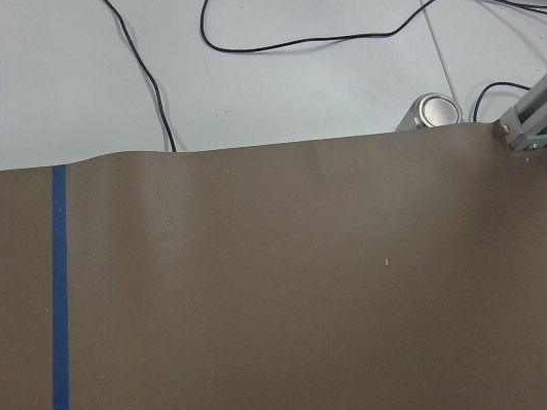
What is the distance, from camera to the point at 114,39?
541mm

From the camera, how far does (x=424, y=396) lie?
0.33 metres

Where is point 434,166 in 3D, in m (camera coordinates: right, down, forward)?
(0.135, -0.032, 0.398)

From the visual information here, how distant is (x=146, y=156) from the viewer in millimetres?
373

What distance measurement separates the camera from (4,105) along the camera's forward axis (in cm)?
49.7

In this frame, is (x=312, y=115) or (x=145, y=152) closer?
(x=145, y=152)

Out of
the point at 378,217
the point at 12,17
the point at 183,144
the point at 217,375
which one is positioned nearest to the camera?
the point at 217,375

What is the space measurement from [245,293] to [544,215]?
0.836ft

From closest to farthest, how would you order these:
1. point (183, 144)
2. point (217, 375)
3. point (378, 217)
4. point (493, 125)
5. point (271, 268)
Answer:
1. point (217, 375)
2. point (271, 268)
3. point (378, 217)
4. point (493, 125)
5. point (183, 144)

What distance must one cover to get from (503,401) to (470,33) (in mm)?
446

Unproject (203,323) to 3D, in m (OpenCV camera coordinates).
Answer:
(-0.050, 0.083, 0.337)

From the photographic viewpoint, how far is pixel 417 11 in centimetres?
60.0

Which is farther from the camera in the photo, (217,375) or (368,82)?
(368,82)

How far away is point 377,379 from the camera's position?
33.5cm

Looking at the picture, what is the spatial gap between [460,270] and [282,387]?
0.16 meters

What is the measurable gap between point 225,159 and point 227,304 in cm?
11.5

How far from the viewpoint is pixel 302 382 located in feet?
1.08

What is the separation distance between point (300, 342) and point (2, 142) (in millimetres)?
364

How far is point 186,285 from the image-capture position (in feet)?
1.13

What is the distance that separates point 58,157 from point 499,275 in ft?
1.38

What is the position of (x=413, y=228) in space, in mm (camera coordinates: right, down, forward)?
(111, 19, 377)

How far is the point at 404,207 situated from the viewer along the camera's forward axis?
0.38 meters

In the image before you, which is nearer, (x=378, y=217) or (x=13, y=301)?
(x=13, y=301)
